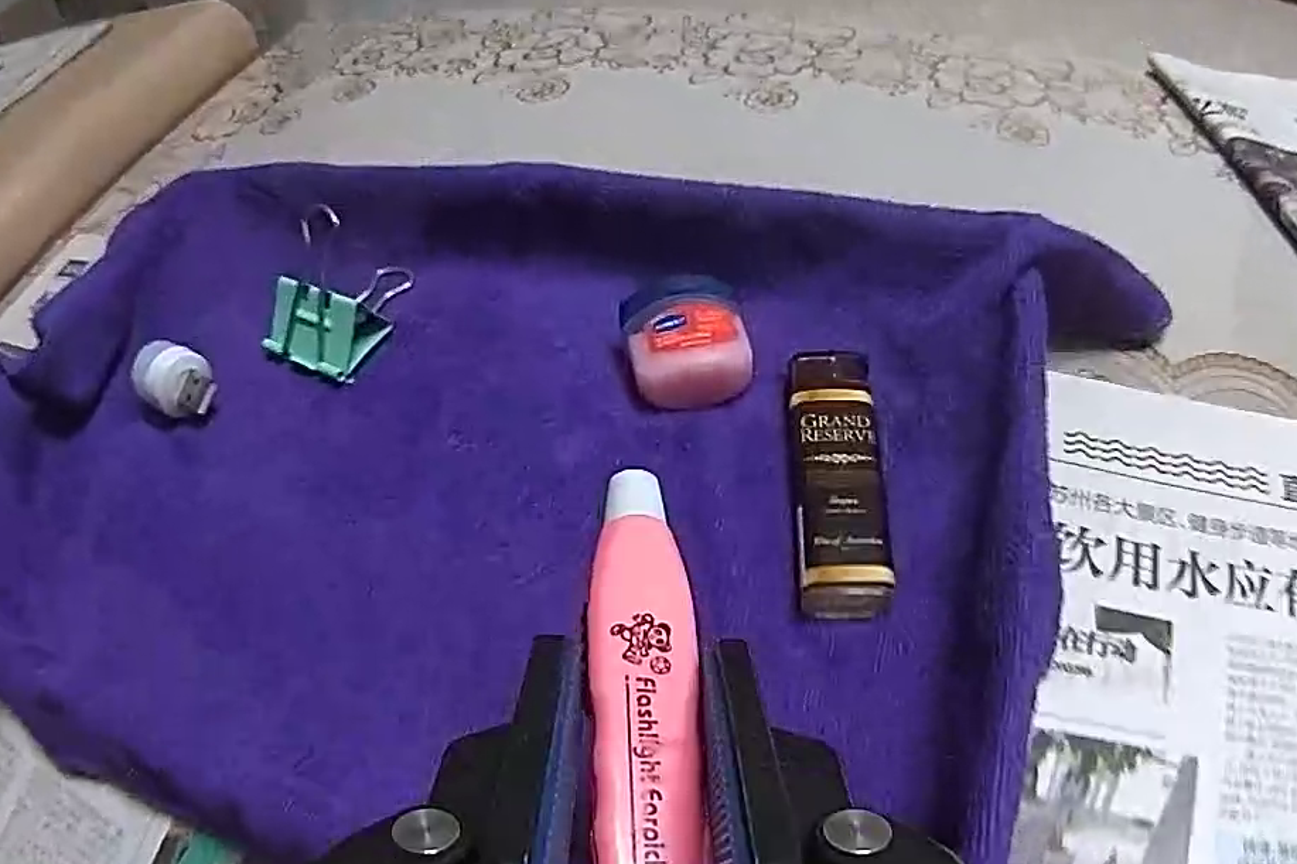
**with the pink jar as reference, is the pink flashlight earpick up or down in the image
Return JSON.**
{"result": "down"}

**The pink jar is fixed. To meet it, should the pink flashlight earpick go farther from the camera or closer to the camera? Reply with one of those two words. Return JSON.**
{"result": "farther"}

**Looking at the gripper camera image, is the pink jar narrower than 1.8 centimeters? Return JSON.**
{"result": false}

